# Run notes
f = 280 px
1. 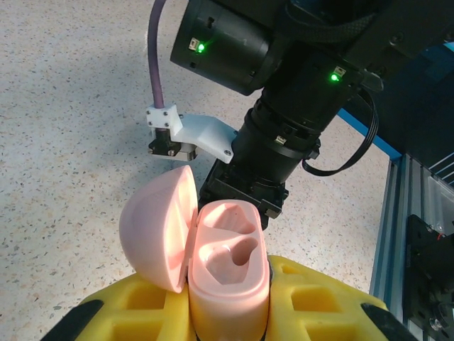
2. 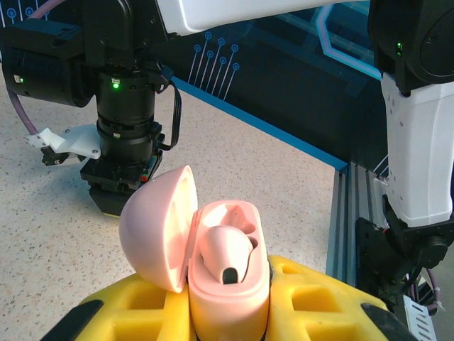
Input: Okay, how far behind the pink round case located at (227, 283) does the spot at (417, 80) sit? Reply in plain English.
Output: The offset in depth of the spot at (417, 80) relative to the pink round case located at (227, 283) is 0.168m.
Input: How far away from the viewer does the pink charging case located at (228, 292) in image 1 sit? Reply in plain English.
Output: The camera is separated from the pink charging case located at (228, 292) in image 1 by 0.061m.
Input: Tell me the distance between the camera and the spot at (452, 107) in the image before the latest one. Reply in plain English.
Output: Measured from the camera, the spot at (452, 107) in the image before the latest one is 0.549m away.
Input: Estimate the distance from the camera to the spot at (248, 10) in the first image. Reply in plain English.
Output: The spot at (248, 10) in the first image lies at roughly 0.154m from the camera.
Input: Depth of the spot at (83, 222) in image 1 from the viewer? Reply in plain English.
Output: The spot at (83, 222) in image 1 lies at roughly 0.249m from the camera.
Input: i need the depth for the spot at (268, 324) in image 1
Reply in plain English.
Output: The distance from the camera to the spot at (268, 324) in image 1 comes out to 0.064m.
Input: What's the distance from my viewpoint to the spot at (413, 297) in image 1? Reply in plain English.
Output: The range from the camera to the spot at (413, 297) in image 1 is 0.355m.
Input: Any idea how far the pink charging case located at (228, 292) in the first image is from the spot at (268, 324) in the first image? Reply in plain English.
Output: The vector from the pink charging case located at (228, 292) in the first image to the spot at (268, 324) in the first image has a length of 0.013m.
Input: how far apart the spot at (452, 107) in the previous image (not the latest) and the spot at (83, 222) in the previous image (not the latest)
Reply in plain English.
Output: The segment joining the spot at (452, 107) in the previous image (not the latest) and the spot at (83, 222) in the previous image (not the latest) has a length of 0.680m.
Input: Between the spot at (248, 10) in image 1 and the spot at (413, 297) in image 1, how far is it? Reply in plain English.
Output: The distance of the spot at (413, 297) in image 1 from the spot at (248, 10) in image 1 is about 0.398m.
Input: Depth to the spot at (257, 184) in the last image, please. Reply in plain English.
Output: The camera sees the spot at (257, 184) in the last image at a depth of 0.513m.
